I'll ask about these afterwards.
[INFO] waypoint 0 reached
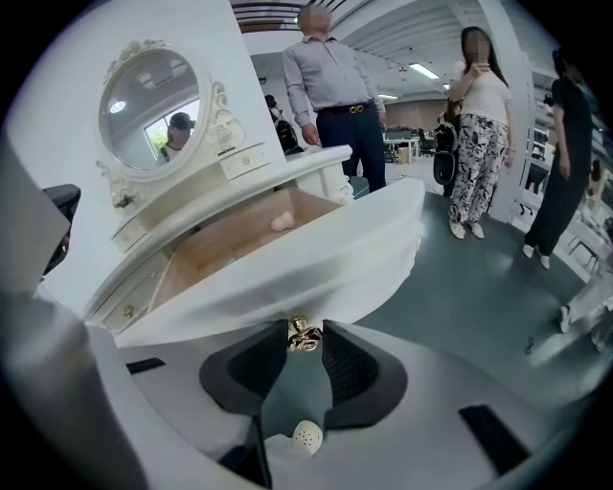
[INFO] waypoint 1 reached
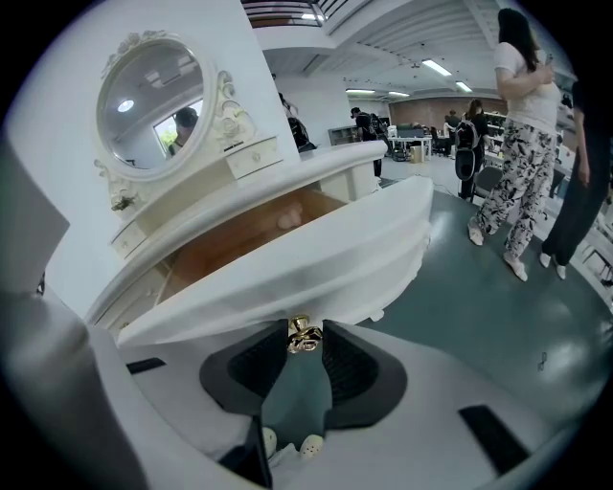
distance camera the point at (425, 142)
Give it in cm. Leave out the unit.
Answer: 320
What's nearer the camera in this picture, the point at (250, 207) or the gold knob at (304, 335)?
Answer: gold knob at (304, 335)
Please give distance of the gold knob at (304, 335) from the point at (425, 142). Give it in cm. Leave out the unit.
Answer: 594
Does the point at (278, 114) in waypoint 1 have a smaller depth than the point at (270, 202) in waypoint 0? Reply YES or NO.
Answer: NO
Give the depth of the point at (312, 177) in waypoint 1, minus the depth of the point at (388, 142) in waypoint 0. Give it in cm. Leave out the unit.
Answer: -359
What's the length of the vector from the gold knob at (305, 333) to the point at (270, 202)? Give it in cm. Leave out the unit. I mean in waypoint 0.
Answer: 29
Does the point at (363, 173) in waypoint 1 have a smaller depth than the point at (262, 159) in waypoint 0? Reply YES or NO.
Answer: YES
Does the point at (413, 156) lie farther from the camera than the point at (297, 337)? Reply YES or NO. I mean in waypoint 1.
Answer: YES
